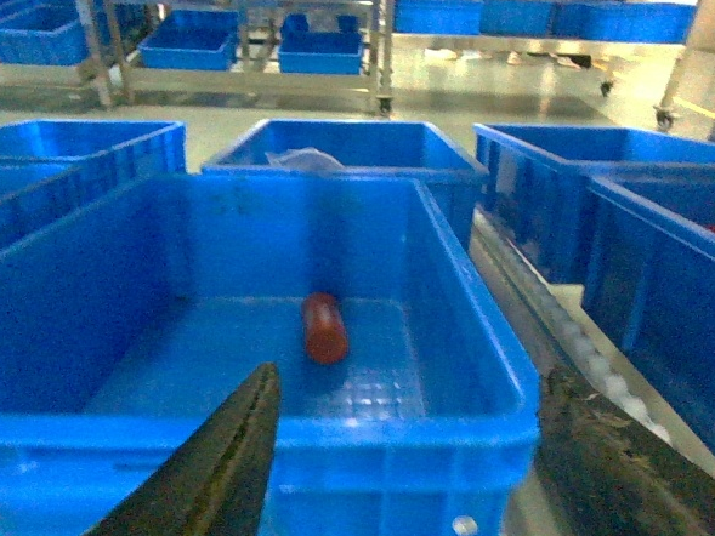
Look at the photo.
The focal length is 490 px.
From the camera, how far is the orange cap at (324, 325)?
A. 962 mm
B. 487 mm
B.

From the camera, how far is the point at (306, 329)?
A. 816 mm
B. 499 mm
B.

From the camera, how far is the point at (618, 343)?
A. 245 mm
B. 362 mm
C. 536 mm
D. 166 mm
C.

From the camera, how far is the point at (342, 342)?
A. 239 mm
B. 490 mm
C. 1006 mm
B.

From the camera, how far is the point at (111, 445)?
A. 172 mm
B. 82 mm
A.

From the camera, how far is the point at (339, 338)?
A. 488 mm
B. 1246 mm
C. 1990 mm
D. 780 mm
A.

